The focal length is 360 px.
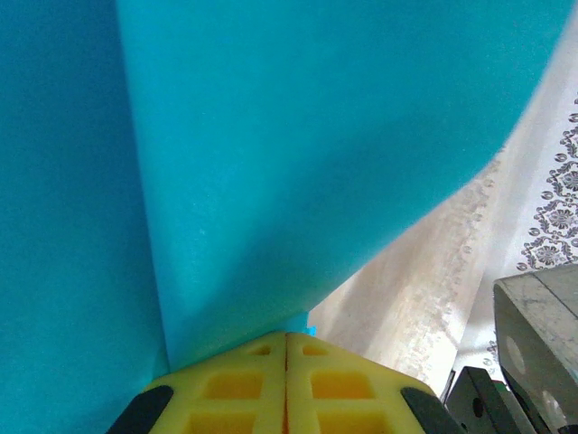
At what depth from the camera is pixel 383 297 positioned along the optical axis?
166mm

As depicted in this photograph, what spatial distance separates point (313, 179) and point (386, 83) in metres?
0.03

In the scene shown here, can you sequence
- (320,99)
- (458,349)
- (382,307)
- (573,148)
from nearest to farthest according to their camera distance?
(320,99) < (382,307) < (573,148) < (458,349)

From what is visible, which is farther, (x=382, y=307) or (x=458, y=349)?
(x=458, y=349)

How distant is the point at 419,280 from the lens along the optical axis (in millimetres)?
214

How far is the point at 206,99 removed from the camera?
0.06 metres

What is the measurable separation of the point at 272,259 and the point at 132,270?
0.03m

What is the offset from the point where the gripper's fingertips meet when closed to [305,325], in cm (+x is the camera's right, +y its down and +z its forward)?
(0.6, -0.3, 1.3)

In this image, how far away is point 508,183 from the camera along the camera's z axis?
0.58 meters

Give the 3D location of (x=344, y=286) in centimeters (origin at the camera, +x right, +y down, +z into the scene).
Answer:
(2.2, 2.3, 12.6)

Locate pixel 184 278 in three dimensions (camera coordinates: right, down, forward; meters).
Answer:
(-0.018, 0.011, 0.066)

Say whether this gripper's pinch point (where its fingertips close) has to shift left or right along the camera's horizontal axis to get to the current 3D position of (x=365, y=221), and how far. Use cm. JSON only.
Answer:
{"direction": "right", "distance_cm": 2.4}

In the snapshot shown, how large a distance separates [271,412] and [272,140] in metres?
0.05

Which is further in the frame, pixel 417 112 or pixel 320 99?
pixel 417 112

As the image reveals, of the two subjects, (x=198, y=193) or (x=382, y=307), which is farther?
(x=382, y=307)

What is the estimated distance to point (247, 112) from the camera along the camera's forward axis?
2.46 inches

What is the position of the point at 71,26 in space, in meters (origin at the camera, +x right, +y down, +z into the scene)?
(-0.026, -0.023, 0.042)

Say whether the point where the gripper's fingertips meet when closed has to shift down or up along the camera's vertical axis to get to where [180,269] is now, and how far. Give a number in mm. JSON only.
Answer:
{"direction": "up", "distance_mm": 25}

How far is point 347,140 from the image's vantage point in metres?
0.08

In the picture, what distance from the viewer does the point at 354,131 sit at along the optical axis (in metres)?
0.09

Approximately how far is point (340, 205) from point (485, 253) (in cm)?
51.2

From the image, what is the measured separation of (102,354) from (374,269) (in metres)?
0.11

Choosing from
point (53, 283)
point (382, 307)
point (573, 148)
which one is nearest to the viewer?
point (53, 283)

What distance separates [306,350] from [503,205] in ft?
2.03

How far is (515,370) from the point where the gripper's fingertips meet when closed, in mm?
77

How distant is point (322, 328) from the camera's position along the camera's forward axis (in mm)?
122

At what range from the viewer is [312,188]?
3.21 inches
